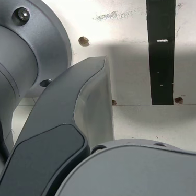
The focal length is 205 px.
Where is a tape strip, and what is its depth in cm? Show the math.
Position in the image: (159, 31)
Endpoints: (147, 28), (174, 28)
Size in pixels = 174 - 147 = 27 px
Actual size ≈ 2.0 cm
Distance = focal length · actual size / size in pixels = 205 · 2.0 / 27 = 15.2 cm
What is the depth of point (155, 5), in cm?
14.3
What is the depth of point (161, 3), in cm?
14.2
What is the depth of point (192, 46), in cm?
15.8
